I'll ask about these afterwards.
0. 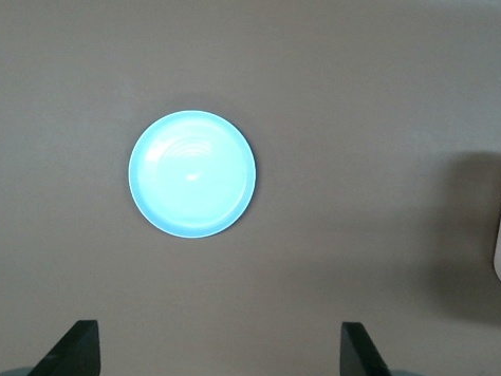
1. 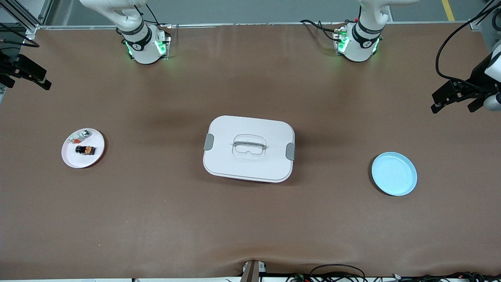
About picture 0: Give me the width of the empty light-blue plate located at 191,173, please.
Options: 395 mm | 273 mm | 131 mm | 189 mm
189 mm
